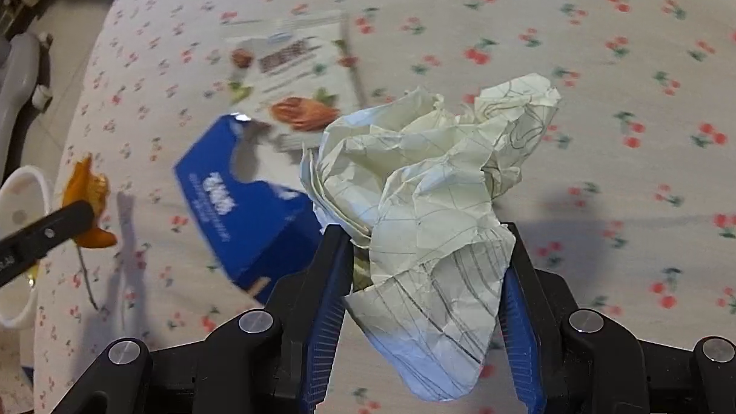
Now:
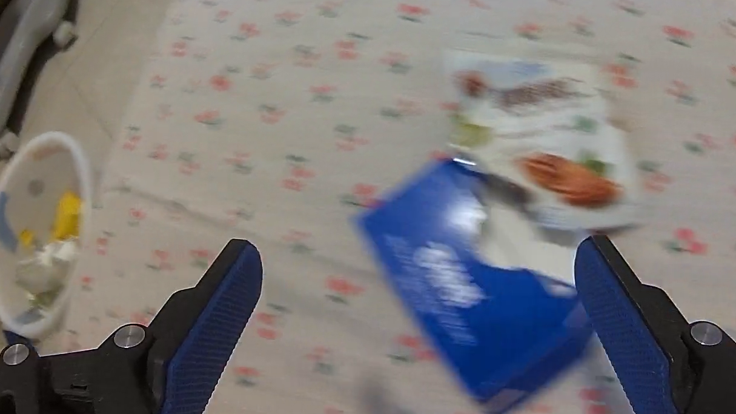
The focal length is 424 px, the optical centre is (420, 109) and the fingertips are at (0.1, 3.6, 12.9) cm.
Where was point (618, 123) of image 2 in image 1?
[347, 62]
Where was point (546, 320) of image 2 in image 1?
[276, 216]
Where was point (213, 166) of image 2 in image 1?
[110, 158]
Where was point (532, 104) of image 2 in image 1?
[284, 63]
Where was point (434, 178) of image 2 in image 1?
[214, 129]
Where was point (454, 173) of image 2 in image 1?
[228, 123]
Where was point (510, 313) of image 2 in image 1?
[253, 214]
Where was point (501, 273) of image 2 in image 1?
[248, 186]
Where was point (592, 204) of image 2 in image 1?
[318, 128]
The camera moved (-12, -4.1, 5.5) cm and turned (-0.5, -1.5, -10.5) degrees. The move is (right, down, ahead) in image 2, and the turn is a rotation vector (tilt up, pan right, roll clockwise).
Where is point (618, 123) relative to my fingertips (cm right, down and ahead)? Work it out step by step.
Same point in image 1: (347, 62)
Lens distortion: noticeable, but triangulation still works here
Without the rotation = (347, 62) rotated by (0.5, 1.5, 10.5) degrees = (368, 47)
Shift in x = 368 - 618 = -250 px
Pixels from centre = 368 - 420 = -52 px
Depth = (focal length * move right - pixels from centre * move ahead) / shift = (424 * (-12) - (-52) * 5.5) / (-250) = (-5088 - (-286)) / (-250) = -4802 / (-250) = 19.2 cm
Right of the camera ~ 9.7 cm
Down from the camera ~ 0.7 cm
From the fingertips = (right, down, depth) - fingertips = (9.7, 0.7, 19.2) - (0.1, 3.6, 12.9) = (9.6, -2.9, 6.3) cm
Between the fingers? no
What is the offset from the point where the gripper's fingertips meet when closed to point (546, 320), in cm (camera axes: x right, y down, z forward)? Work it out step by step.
Same point in image 1: (276, 216)
Lens distortion: too large to triangulate
Depth by eye ~ 13.5 cm
Right of the camera ~ 4.6 cm
Down from the camera ~ 7.6 cm
From the fingertips = (right, down, depth) - fingertips = (4.6, 7.6, 13.5) - (0.1, 3.6, 12.9) = (4.5, 4.0, 0.6) cm
Between the fingers? no
